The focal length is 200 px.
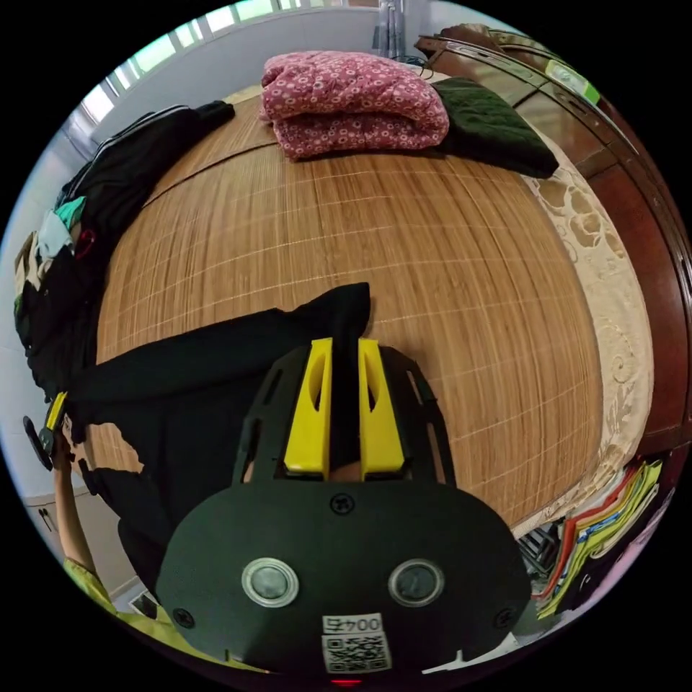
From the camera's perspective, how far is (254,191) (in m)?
0.28

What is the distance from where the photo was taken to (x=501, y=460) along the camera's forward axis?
208 mm

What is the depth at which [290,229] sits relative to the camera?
0.26 metres

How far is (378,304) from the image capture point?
9.63 inches

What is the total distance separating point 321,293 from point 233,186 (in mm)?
323

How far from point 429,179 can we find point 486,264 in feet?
0.65

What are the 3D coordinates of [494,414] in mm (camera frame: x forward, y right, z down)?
(219, 200, 86)

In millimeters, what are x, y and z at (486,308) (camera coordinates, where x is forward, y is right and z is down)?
(239, 198, -59)

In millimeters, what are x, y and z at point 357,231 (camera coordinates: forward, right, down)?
(260, 16, -171)

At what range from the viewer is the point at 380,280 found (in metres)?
0.25

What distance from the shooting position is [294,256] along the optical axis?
0.26 metres

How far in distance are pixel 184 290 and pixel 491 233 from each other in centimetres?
53.0

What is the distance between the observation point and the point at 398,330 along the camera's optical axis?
0.784ft

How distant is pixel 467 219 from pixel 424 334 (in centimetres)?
22.9

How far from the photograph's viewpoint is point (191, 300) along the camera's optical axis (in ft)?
0.84

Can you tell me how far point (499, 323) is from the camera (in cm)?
23.5

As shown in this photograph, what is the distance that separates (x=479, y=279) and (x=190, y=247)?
0.49m

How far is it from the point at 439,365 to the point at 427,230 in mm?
203

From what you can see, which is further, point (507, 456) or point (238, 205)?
point (238, 205)

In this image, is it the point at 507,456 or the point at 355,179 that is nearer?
the point at 507,456
